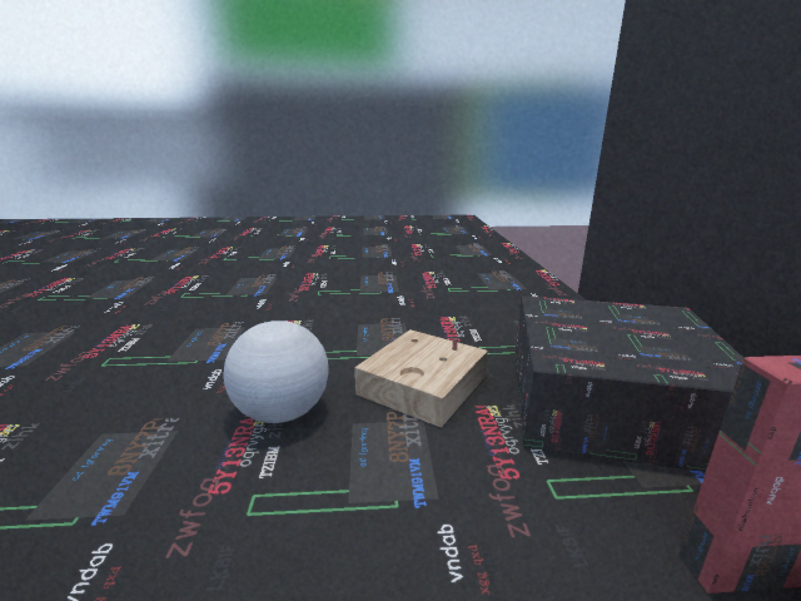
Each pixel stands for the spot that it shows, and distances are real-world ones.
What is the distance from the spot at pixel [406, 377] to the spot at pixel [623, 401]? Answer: 138 millimetres.
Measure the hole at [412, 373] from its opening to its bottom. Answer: 4 millimetres.
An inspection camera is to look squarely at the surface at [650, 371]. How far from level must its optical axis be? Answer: 90°.
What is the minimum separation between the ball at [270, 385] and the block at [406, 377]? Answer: 22 millimetres.
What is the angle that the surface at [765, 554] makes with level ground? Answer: 90°.
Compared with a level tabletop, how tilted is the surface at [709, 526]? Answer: 90°.
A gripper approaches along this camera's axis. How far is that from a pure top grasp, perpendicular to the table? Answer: 69°.
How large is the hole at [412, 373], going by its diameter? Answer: 17 millimetres.
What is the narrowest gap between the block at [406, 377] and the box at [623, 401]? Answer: 25 millimetres.
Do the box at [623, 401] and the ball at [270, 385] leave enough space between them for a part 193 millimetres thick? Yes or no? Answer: No.
